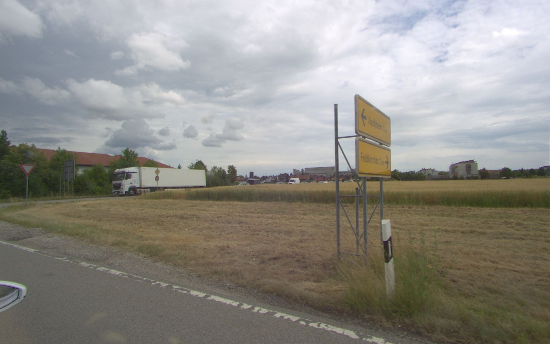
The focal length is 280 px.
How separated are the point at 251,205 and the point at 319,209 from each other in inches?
189

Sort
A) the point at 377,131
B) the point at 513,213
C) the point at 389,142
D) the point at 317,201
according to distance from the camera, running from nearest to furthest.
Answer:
the point at 377,131, the point at 389,142, the point at 513,213, the point at 317,201

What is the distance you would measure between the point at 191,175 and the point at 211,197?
26.5 metres

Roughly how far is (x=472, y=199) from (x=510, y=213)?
376 centimetres

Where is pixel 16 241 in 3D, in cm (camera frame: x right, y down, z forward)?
(-697, 166, 758)

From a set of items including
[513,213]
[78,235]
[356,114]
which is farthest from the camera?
[513,213]

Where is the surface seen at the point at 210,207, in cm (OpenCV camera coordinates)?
(-406, 183, 1756)

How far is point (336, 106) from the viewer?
5.08 meters

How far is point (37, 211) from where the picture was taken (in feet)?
48.9

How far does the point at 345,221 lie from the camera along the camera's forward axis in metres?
11.0

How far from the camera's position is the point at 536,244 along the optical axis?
7.18 meters

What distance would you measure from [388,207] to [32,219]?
17.0 m

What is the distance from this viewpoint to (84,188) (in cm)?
4359

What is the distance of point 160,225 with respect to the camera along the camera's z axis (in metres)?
10.8

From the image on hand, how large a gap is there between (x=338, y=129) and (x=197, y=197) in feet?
71.6

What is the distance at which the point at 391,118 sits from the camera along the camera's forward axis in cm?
605

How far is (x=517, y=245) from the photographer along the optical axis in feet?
22.8

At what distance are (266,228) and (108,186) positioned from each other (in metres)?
47.4

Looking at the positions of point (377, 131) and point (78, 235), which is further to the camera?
point (78, 235)

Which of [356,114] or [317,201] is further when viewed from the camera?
[317,201]

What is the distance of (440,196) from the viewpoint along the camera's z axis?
17.6m

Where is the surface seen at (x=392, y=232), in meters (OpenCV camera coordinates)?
(3.67, 1.67, 8.84)
